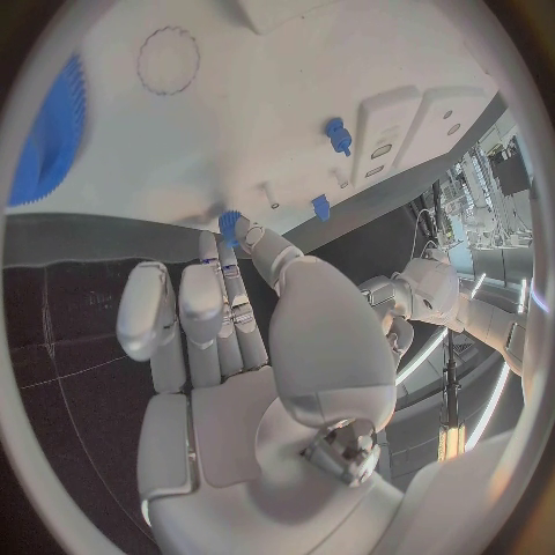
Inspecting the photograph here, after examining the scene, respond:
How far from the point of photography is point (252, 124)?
71 millimetres

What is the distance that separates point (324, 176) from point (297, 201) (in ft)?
0.151

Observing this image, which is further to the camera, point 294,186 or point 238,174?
point 294,186

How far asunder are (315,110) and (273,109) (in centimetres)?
2.7

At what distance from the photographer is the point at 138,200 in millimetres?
76

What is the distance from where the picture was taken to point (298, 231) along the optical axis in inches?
12.65

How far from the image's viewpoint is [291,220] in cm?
24.3

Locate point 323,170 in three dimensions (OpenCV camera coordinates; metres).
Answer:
(0.051, -0.086, 0.139)

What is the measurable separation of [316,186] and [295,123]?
9.6 cm

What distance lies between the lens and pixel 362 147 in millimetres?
105

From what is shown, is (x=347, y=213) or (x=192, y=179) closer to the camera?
(x=192, y=179)

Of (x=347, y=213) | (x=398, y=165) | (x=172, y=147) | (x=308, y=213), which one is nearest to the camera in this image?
(x=172, y=147)

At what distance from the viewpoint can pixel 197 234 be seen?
0.158 metres

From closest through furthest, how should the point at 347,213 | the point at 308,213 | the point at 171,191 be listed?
the point at 171,191 → the point at 308,213 → the point at 347,213

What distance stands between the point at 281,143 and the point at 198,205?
0.248 feet

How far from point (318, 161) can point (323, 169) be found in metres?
0.018

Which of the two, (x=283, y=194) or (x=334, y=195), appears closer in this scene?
(x=283, y=194)

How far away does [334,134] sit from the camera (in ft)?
0.280

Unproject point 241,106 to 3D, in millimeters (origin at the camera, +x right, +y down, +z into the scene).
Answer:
(-15, -67, 58)

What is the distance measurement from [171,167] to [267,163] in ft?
0.220

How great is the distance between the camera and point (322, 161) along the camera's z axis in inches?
4.88

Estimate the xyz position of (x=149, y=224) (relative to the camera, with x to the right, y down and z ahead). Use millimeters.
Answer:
(-103, -35, 104)

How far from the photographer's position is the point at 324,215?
193mm
